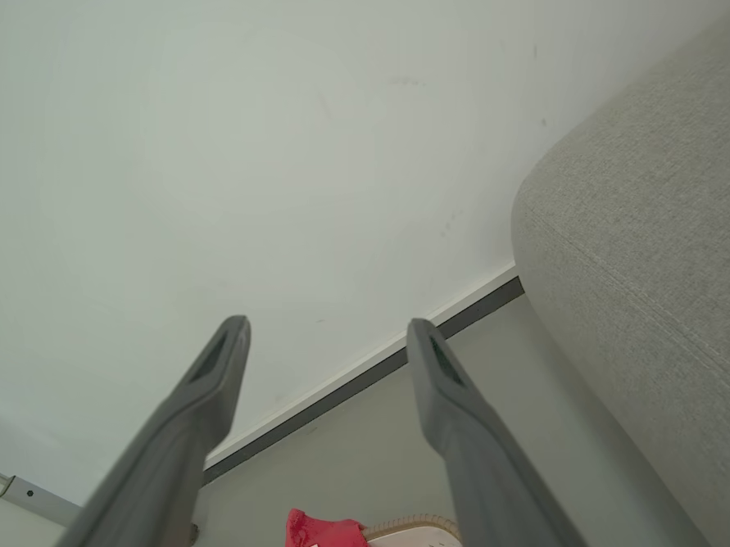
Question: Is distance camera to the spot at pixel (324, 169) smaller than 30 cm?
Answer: No.

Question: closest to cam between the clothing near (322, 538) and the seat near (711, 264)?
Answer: seat

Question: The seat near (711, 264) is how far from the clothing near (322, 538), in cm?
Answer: 45.8

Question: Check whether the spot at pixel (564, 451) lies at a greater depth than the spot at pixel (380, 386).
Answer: No.

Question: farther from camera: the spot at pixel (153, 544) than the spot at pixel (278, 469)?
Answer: No.

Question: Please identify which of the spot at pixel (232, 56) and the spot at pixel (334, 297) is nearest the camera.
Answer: spot at pixel (232, 56)

